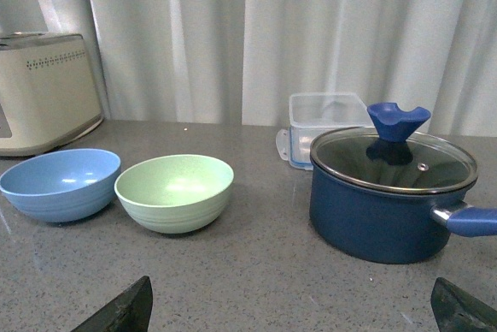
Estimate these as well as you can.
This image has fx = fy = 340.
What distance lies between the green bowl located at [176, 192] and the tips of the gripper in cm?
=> The green bowl is 36.3cm away.
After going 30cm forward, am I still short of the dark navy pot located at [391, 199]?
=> no
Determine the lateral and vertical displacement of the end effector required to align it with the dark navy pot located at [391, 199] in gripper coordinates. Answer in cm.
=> It's 11.1cm right and 7.4cm down.
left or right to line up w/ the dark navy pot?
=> The dark navy pot? right.
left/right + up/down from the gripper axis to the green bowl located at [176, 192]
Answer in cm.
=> It's 11.5cm left and 13.3cm down in the gripper's frame.
